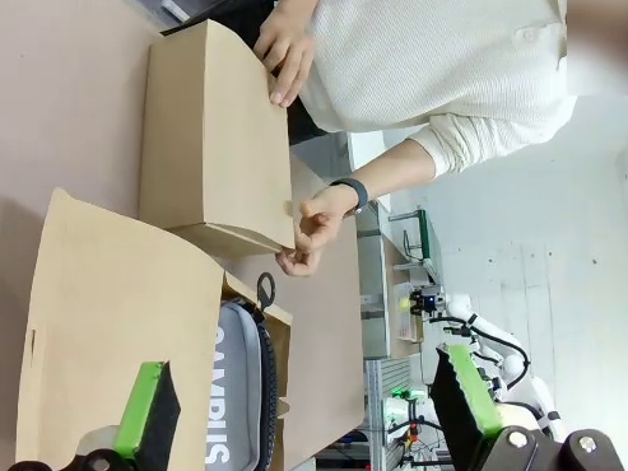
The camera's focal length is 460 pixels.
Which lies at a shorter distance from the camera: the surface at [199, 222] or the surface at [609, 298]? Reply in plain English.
The surface at [199, 222] is nearer.
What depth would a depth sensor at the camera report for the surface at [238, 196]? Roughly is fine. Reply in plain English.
0.50 metres from the camera.
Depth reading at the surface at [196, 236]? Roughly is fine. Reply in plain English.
0.49 metres from the camera.
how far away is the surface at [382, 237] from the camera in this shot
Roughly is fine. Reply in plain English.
Roughly 2.16 metres.
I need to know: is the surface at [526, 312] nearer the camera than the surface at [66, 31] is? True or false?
false
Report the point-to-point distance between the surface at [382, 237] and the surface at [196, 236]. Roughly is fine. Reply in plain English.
Roughly 1.73 metres in a straight line.
